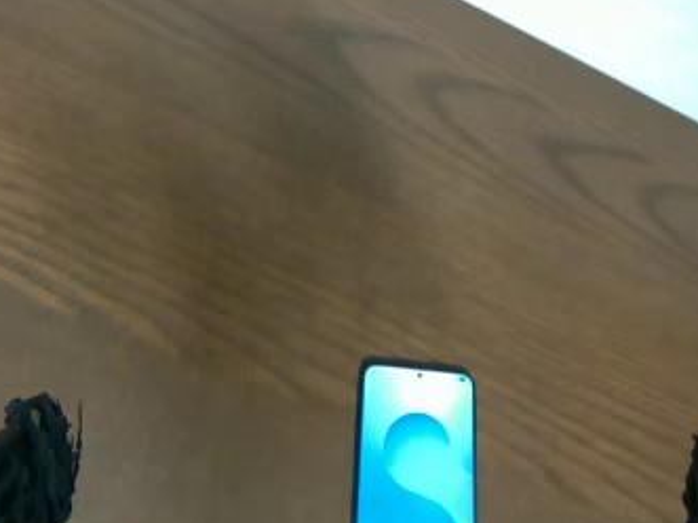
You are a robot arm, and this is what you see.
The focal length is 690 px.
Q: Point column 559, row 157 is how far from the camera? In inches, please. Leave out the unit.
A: 20.9
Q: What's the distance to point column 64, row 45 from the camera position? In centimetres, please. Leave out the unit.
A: 43.4
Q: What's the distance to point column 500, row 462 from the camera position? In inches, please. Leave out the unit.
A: 17.1
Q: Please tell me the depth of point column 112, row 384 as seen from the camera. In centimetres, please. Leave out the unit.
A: 38.0
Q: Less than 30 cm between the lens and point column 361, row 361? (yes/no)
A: no
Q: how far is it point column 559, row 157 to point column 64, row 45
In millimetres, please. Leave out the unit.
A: 365
